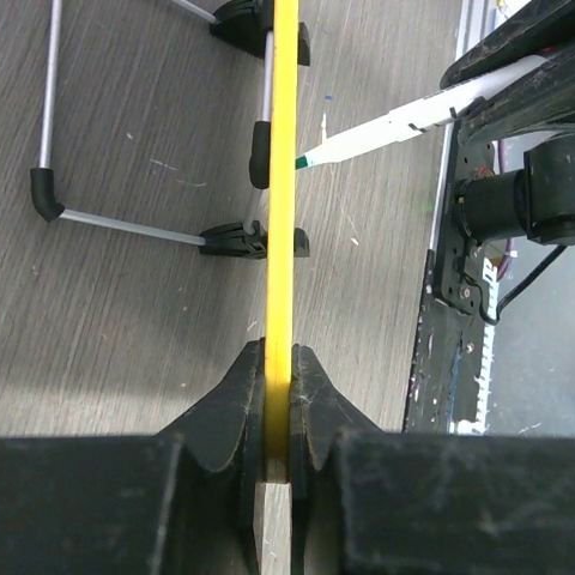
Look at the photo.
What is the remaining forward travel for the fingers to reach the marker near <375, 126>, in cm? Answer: Moving straight along its axis, the tool tip reaches the level of the marker near <375, 126> after 5.6 centimeters.
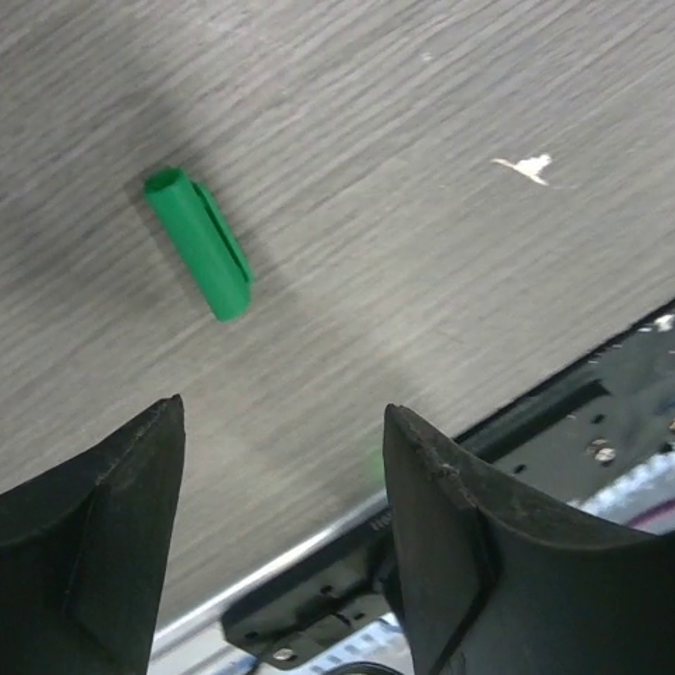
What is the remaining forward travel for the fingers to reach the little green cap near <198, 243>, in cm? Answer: Moving straight along its axis, the tool tip reaches the level of the little green cap near <198, 243> after 3.4 centimeters.
